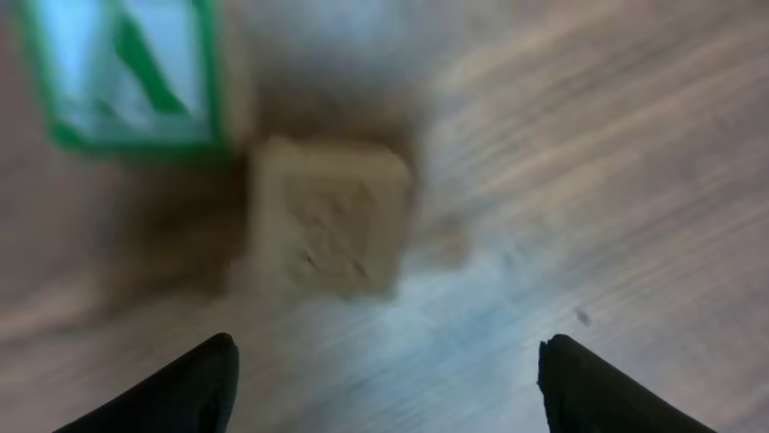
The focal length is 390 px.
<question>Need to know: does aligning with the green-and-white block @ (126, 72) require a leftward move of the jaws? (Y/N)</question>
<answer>Y.</answer>
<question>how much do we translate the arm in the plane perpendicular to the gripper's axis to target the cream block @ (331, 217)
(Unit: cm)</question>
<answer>left 1.1 / up 3.6</answer>
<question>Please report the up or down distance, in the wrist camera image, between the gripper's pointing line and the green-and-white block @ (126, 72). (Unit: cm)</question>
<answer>up 6.5</answer>
